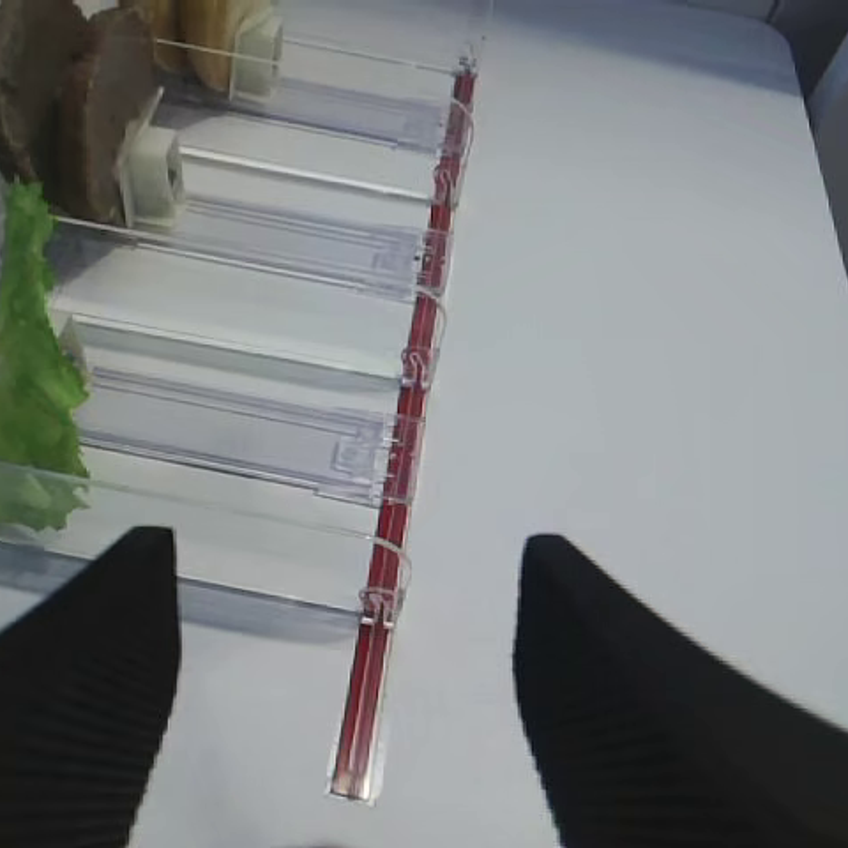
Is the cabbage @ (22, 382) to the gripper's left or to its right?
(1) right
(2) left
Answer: 2
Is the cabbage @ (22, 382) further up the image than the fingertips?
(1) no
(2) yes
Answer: 2
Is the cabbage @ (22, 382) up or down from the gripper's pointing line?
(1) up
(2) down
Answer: 2
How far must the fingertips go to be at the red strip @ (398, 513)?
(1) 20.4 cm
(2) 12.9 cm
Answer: 1
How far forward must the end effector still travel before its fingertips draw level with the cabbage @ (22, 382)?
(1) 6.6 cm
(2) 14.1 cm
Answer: 2
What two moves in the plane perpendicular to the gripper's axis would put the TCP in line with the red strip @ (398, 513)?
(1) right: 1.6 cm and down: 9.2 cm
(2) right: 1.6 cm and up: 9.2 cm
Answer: 1
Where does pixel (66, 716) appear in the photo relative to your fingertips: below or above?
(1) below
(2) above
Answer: 1
